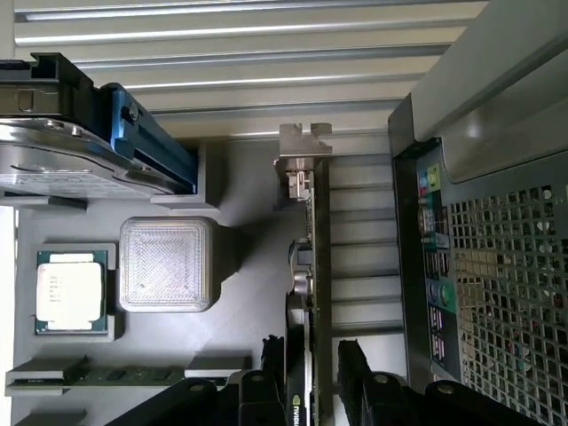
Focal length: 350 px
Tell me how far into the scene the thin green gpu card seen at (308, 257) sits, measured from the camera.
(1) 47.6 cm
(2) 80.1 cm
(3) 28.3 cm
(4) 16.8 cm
(4)
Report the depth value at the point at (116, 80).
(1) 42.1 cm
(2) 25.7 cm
(2)
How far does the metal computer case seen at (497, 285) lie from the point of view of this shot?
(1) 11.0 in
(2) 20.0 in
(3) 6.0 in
(3)
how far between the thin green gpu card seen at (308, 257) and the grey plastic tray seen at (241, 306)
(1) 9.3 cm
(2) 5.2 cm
(1)
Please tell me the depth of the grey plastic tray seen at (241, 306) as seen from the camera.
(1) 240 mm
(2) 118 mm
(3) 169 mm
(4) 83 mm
(1)
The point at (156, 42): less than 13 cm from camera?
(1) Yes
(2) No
(2)
